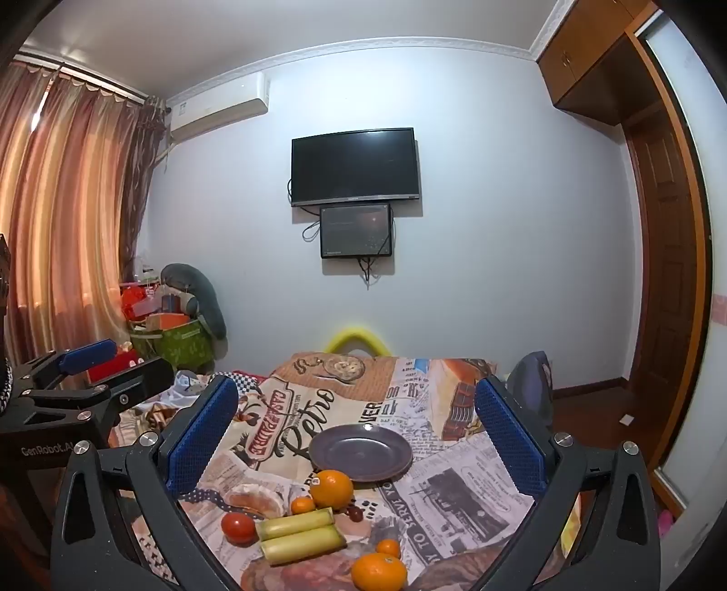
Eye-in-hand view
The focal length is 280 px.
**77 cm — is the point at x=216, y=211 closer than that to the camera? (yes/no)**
no

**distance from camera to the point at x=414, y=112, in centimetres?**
139.6 cm

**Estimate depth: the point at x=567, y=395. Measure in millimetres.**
1475 mm

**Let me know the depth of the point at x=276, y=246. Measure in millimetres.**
1641 mm

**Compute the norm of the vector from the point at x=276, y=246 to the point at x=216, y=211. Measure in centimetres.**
53.0 cm

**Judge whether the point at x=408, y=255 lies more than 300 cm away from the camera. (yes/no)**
no

